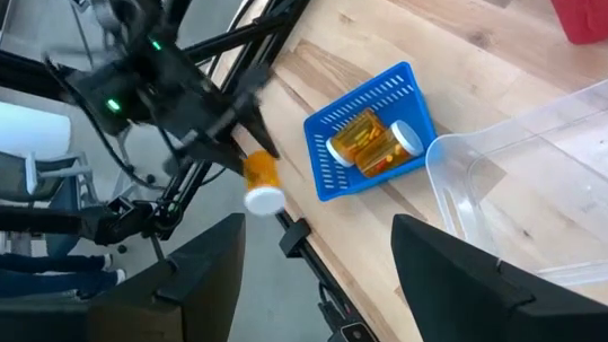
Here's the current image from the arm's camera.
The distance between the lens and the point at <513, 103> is 372 mm.
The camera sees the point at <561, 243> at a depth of 332 mm.
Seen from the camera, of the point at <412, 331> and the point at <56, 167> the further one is the point at <56, 167>.
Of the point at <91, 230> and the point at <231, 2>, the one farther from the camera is the point at <231, 2>.
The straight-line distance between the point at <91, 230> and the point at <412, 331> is 523 mm.
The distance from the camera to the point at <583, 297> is 64 mm.
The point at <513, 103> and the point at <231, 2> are 2010 mm apart.
